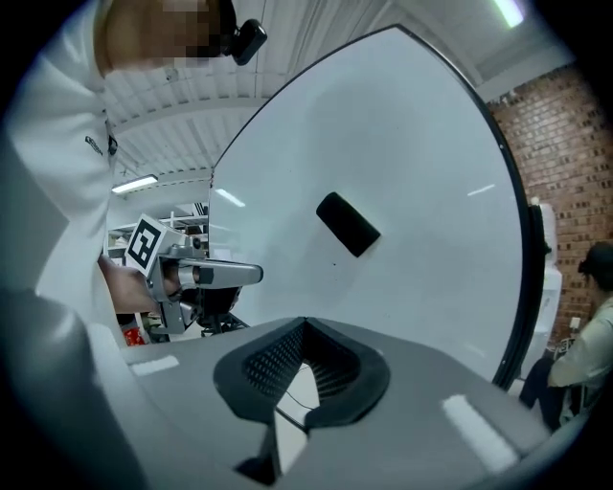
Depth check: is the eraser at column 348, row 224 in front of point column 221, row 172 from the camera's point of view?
Yes
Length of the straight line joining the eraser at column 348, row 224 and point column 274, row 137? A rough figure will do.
39 centimetres
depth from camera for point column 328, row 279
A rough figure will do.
28 centimetres
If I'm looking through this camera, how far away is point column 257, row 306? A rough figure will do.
44 centimetres
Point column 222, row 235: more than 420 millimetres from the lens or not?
Yes
